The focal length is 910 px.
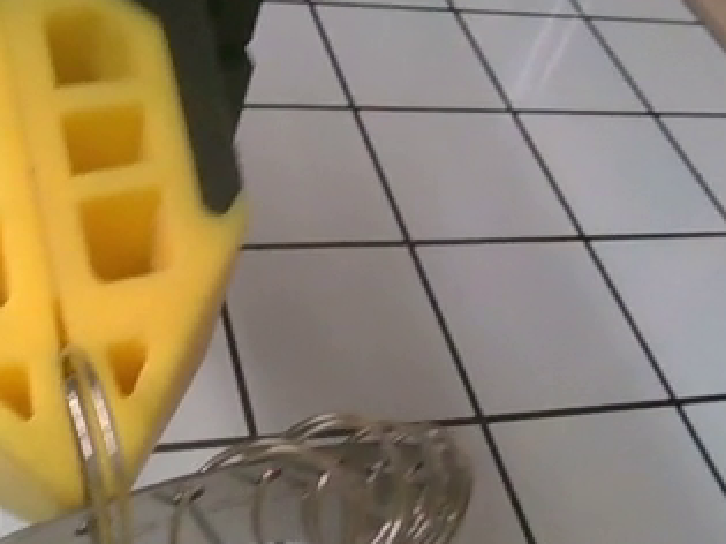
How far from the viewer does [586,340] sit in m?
0.44

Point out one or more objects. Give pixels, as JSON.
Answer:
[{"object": "keyring", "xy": [268, 489]}]

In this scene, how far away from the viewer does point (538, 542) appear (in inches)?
14.27

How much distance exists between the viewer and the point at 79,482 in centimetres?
9.3

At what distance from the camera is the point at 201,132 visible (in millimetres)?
109

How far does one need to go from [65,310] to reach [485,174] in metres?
0.42

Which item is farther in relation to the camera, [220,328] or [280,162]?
[280,162]

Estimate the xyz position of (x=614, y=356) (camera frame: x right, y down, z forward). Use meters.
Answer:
(0.115, 0.039, 0.442)

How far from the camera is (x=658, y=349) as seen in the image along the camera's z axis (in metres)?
0.45

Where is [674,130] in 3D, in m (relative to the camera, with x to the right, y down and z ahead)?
(0.188, -0.087, 0.584)

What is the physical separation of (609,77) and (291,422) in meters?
0.35

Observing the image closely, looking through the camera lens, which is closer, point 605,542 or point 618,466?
point 605,542

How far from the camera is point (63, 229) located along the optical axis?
0.10m

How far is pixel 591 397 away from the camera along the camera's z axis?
0.42 m

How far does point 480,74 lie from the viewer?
565 mm

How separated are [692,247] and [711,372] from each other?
0.279ft

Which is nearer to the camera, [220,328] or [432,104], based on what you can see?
[220,328]

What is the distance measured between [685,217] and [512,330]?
0.508 ft
